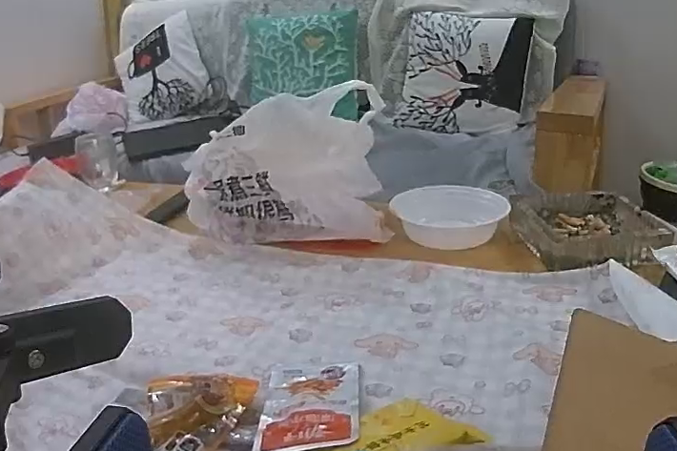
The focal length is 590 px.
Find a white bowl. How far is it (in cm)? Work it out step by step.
Pixel: (439, 221)
Edges: (399, 217), (504, 217)
Span in pixels = 504 − 399 = 105 px
Actual span ≈ 12.4 cm
Distance = focal length × actual span ÷ span in pixels = 590 × 12.4 ÷ 105 = 69.7 cm
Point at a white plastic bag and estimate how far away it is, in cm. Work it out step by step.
Pixel: (290, 174)
Edges: (280, 94), (289, 240)
Span in pixels = √((289 − 280)² + (240 − 94)²) = 146 px
Actual span ≈ 16.1 cm
Distance = focal length × actual span ÷ span in pixels = 590 × 16.1 ÷ 146 = 65.1 cm
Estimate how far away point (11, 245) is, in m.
0.563
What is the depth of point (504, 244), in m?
0.665
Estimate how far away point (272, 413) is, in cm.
39.1
